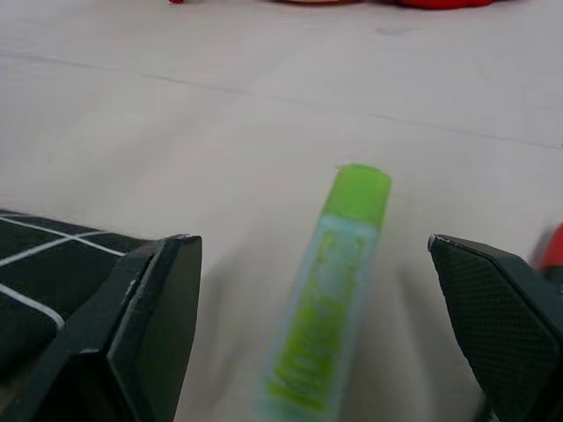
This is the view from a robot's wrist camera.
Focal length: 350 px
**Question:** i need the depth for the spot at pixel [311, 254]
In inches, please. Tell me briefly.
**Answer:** The spot at pixel [311, 254] appears at a camera distance of 4.8 inches.

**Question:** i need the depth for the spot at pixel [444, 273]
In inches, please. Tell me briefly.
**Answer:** The spot at pixel [444, 273] appears at a camera distance of 3.6 inches.

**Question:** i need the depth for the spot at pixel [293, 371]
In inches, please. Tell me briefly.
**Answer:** The spot at pixel [293, 371] appears at a camera distance of 3.7 inches.

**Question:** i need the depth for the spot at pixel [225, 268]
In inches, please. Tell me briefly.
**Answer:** The spot at pixel [225, 268] appears at a camera distance of 4.9 inches.

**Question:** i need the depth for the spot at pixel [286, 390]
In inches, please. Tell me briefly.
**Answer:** The spot at pixel [286, 390] appears at a camera distance of 3.6 inches.

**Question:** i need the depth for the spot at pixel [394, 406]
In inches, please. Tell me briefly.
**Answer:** The spot at pixel [394, 406] appears at a camera distance of 3.6 inches.

